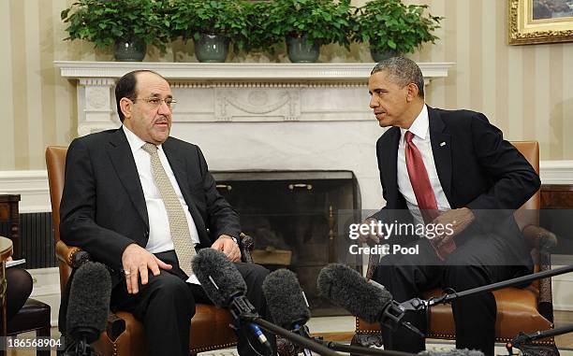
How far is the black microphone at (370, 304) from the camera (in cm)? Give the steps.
Edge pixels: (317, 276), (423, 335)
True span parallel to the image plane: about 23.9 cm
Span in pixels = sqrt((423 - 317)^2 + (335 - 276)^2) = 121 px
Focal length: about 770 px
Depth = focal length * true span / span in pixels = 770 * 23.9 / 121 = 152.1 cm
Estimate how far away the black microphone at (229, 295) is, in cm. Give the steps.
Edge pixels: (202, 249), (267, 355)
True span parallel to the image plane: about 24.8 cm
Span in pixels = sqrt((267 - 202)^2 + (355 - 249)^2) = 124 px
Depth = focal length * true span / span in pixels = 770 * 24.8 / 124 = 154.0 cm
